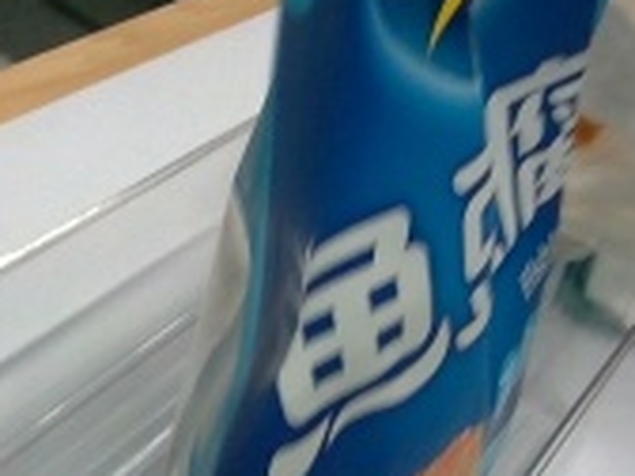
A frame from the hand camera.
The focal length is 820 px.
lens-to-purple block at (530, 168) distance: Purple block not visible.
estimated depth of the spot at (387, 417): 5.6 in.
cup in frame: No.
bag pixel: (394, 338)
